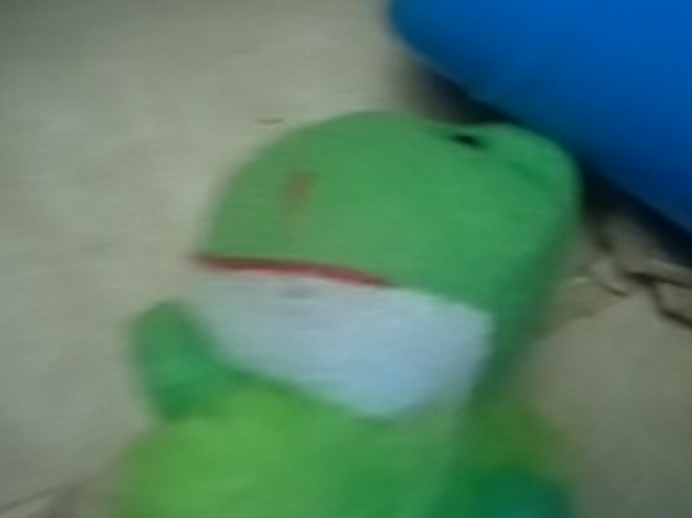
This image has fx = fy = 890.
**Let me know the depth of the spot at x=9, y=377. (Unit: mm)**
103 millimetres

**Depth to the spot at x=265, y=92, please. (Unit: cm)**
10.6 centimetres

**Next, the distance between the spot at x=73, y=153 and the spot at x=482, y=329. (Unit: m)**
0.055 metres

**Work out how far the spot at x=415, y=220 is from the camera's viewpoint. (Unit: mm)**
80 millimetres

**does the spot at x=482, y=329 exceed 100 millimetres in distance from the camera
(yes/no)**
No

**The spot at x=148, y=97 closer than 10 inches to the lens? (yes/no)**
Yes

